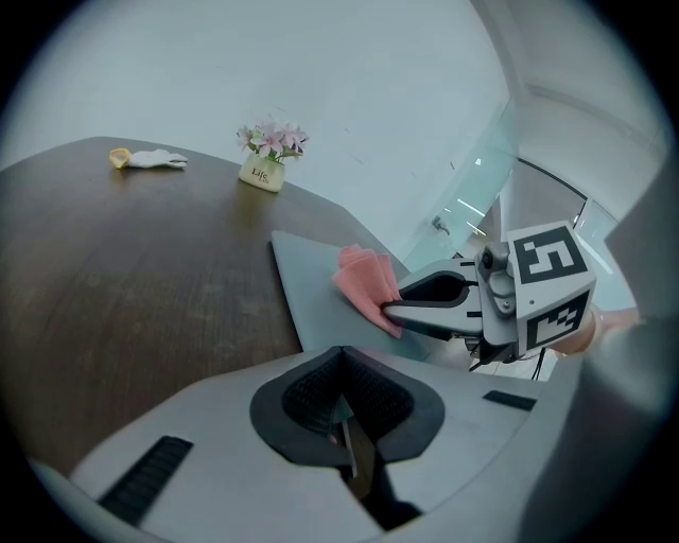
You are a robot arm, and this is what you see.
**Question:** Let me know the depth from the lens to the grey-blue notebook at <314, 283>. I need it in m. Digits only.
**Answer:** 0.175

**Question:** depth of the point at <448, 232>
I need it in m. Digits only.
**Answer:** 1.138

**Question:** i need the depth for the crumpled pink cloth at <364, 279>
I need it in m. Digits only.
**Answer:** 0.169

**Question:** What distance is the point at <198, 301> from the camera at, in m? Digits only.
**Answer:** 0.101

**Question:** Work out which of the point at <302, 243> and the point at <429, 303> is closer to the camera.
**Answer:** point at <429, 303>

